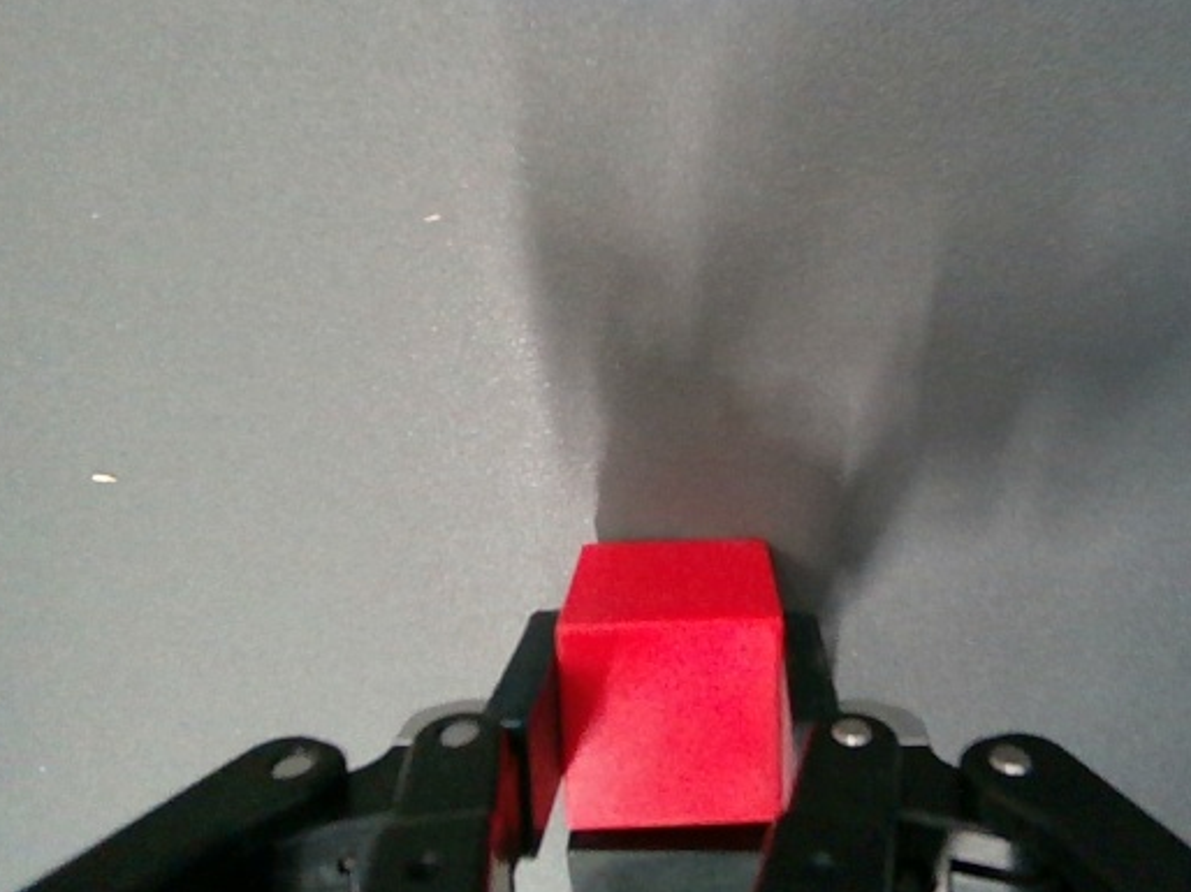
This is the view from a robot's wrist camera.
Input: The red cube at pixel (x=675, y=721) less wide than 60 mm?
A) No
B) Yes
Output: B
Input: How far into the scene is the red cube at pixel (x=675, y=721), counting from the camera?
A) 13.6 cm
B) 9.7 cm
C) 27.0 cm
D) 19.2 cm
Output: A
